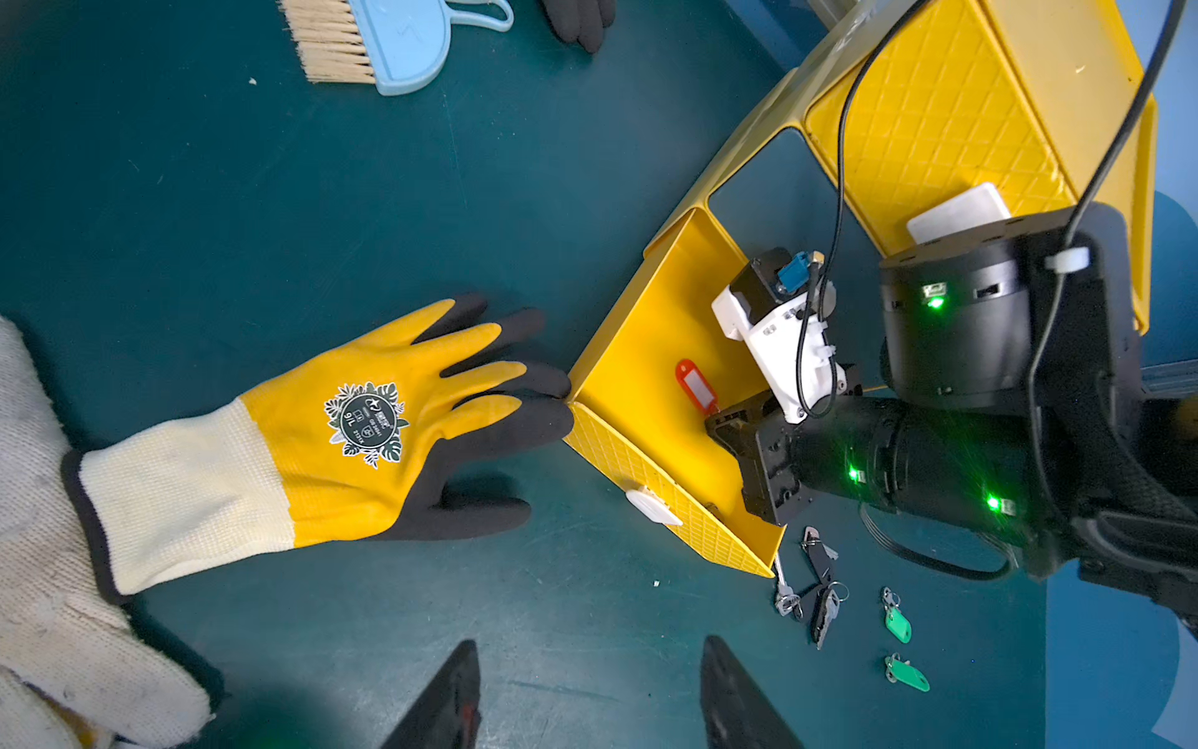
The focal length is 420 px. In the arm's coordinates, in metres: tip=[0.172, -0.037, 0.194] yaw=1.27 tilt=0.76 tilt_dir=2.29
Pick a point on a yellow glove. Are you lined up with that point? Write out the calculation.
Yellow glove: at (339, 448)
Going straight down, the gripper lands at: (462, 537)
Gap right in the image ≈ -0.064 m
Gap up in the image ≈ 0.045 m
Image right, in the arm's axes = (cos(yaw), sin(yaw)) = (cos(1.27), sin(1.27)) = (0.296, 0.955)
Image up, in the arm's axes = (-sin(yaw), cos(yaw)) = (-0.955, 0.296)
Move = gap right × image right + gap up × image up = -0.064 × (0.296, 0.955) + 0.045 × (-0.955, 0.296) = (-0.062, -0.048) m
Target = tip + move = (0.172, -0.037) + (-0.062, -0.048) = (0.110, -0.085) m
Distance to move = √((-0.062)² + (-0.048)²) = 0.078 m
Lined up (within 0.02 m)? 0.078 ≥ 0.02, so no
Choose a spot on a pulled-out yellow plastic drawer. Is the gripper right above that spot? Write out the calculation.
Pulled-out yellow plastic drawer: at (634, 404)
Going straight down, the gripper lands at: (462, 537)
Gap right in the image ≈ 0.126 m
Gap up in the image ≈ 0.082 m
Image right, in the arm's axes = (cos(yaw), sin(yaw)) = (cos(1.27), sin(1.27)) = (0.296, 0.955)
Image up, in the arm's axes = (-sin(yaw), cos(yaw)) = (-0.955, 0.296)
Move = gap right × image right + gap up × image up = 0.126 × (0.296, 0.955) + 0.082 × (-0.955, 0.296) = (-0.041, 0.145) m
Target = tip + move = (0.172, -0.037) + (-0.041, 0.145) = (0.131, 0.108) m
Distance to move = √((-0.041)² + 0.145²) = 0.151 m
Lined up (within 0.02 m)? 0.151 ≥ 0.02, so no
